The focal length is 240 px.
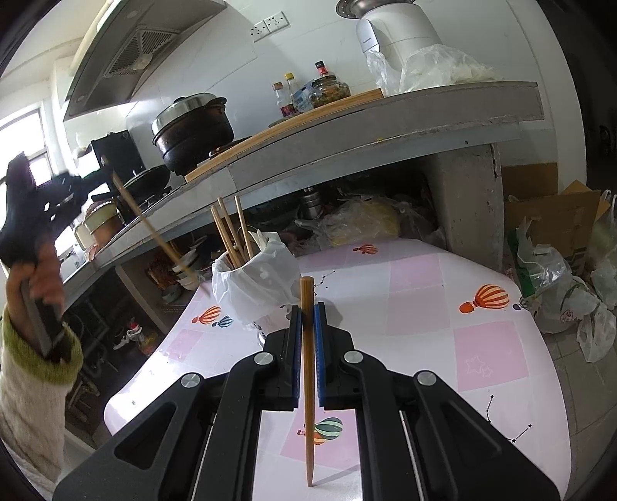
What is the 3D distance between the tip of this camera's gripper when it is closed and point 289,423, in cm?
21.3

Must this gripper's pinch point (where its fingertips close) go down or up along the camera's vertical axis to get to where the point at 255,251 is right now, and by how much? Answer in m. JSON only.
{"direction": "up", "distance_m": 0.041}

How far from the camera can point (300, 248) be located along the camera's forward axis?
2.451 feet

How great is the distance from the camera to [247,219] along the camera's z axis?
3.251ft

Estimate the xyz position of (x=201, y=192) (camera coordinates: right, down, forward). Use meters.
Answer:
(-0.226, -0.135, 0.465)

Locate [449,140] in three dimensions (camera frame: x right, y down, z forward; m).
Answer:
(0.244, -0.194, 0.314)

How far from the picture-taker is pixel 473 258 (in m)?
0.420

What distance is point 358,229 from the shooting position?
55.2 centimetres

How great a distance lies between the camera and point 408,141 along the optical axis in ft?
1.098

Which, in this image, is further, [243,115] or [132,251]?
[243,115]

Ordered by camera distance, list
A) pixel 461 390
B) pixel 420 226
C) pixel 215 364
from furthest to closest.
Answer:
pixel 420 226 > pixel 215 364 > pixel 461 390

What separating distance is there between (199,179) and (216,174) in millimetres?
50

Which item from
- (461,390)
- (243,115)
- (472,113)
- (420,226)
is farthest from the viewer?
(243,115)

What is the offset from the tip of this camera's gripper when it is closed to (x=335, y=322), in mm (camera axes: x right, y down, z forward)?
(48, 75, 247)

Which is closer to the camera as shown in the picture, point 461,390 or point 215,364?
point 461,390

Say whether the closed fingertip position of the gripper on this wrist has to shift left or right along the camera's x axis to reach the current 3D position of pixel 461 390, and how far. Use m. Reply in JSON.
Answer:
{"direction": "right", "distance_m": 0.174}

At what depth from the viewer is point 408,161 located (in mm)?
738

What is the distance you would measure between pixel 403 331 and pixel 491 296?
0.152 m

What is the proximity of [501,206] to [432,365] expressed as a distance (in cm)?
34.1

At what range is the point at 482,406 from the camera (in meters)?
0.161

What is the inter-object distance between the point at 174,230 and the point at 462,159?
2.372 feet

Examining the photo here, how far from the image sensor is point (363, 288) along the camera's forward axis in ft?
1.378

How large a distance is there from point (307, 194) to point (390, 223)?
0.407 meters

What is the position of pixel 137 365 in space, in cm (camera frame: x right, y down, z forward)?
(-104.5, 68.7, 107.8)

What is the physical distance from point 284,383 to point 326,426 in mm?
226

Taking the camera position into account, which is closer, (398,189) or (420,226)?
(420,226)

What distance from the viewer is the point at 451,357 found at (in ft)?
0.766
